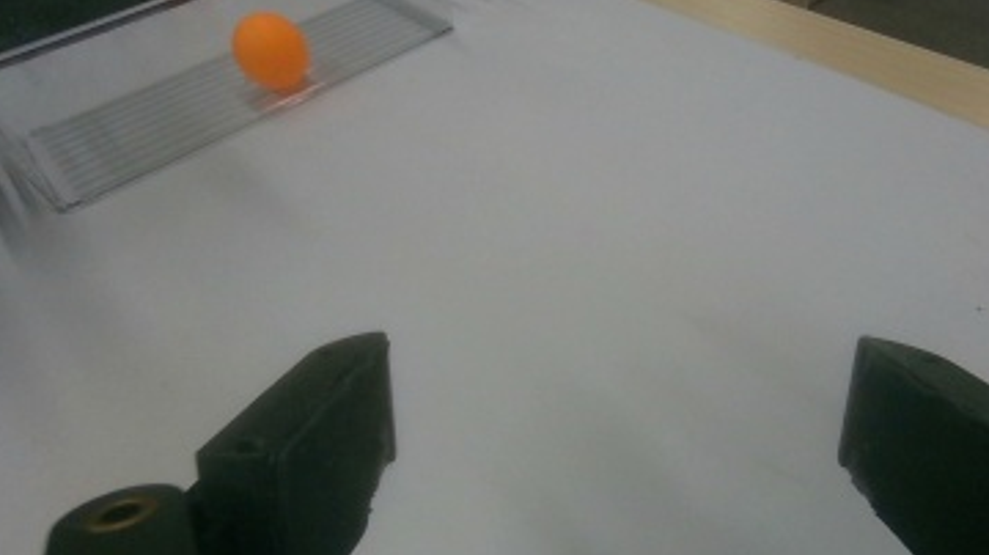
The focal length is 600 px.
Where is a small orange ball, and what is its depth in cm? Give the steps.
Position in the image: (270, 45)
Endpoints: (248, 75), (295, 28)
Size in pixels = sqrt((295 - 248)**2 + (75 - 28)**2) = 66 px
True size ~ 3.8 cm
Distance = focal length * true size / size in pixels = 600 * 3.8 / 66 = 34.5 cm
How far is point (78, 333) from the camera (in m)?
0.25
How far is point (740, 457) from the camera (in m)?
0.20
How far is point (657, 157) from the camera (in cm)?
30.2
